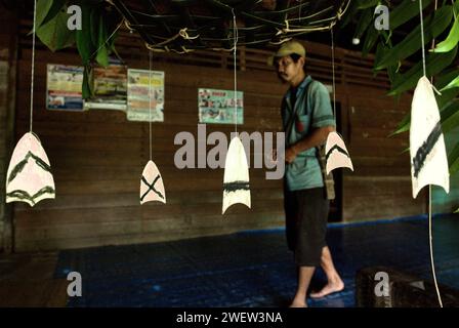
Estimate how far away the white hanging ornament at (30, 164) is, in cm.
43.3
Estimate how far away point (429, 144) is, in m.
0.33
